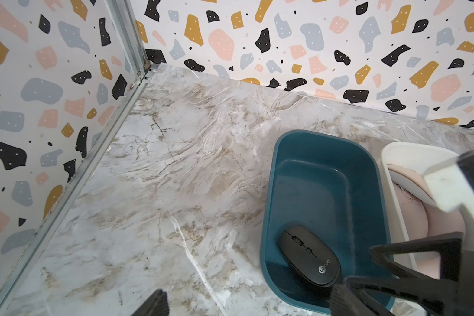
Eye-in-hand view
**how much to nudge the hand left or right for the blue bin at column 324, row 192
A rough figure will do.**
5 inches to the right

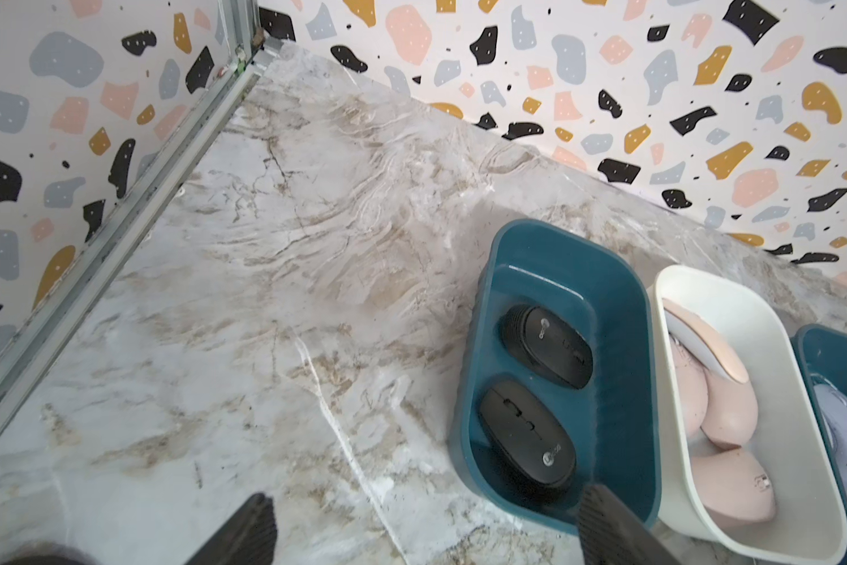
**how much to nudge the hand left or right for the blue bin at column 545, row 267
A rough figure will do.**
5 inches to the right

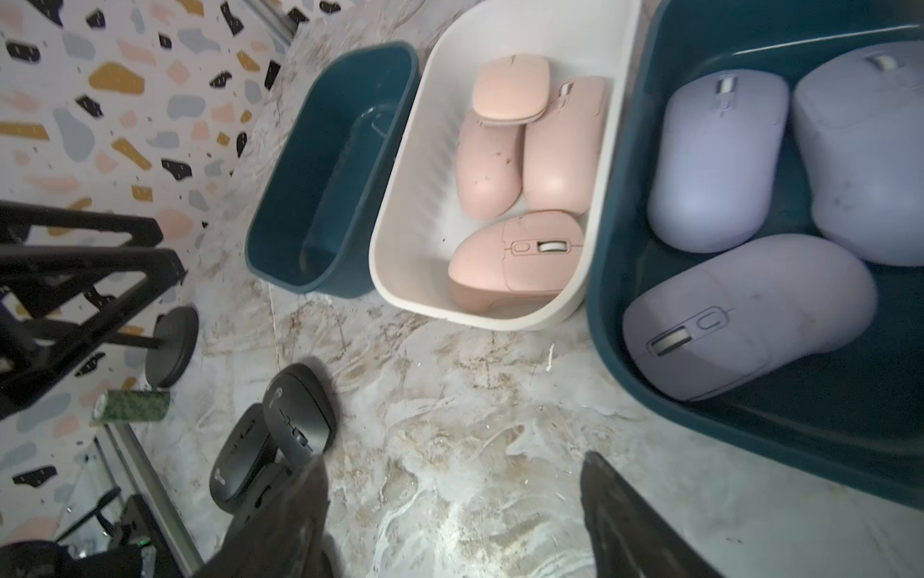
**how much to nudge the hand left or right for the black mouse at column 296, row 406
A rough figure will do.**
6 inches to the left

